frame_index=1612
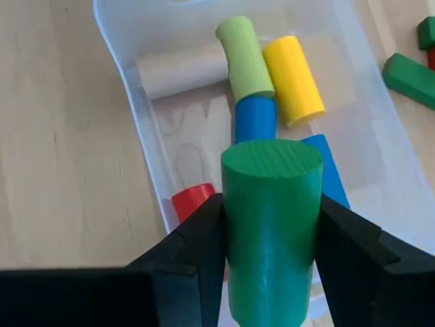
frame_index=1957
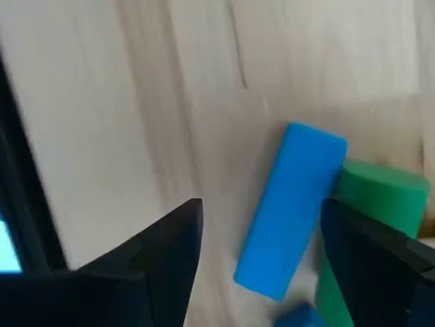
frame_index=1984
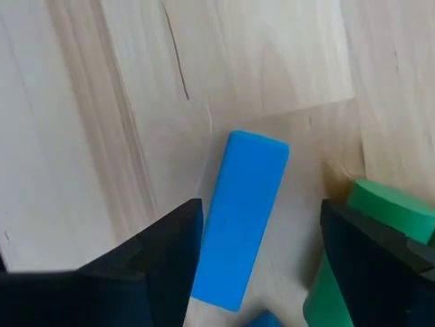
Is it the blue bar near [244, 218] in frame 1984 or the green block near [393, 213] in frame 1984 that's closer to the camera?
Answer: The green block
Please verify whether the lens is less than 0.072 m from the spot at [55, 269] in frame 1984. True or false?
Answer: False
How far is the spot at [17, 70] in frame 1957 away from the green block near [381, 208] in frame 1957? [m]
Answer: 0.179 m
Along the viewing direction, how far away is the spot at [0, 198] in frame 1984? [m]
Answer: 0.157 m
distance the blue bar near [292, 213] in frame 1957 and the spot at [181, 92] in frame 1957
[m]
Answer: 0.072 m
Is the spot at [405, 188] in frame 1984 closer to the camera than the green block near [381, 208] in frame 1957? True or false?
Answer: False
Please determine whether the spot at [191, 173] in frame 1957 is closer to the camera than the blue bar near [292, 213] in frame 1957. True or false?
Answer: False
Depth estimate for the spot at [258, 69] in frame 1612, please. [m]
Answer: 0.207 m
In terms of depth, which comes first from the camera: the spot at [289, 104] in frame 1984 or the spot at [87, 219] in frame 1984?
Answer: The spot at [289, 104] in frame 1984
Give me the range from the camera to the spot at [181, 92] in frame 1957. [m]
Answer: 0.136 m
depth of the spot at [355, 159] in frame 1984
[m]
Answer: 0.122 m
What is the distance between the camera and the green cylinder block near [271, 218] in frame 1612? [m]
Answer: 0.078 m
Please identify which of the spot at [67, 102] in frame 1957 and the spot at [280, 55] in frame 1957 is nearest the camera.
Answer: The spot at [280, 55] in frame 1957
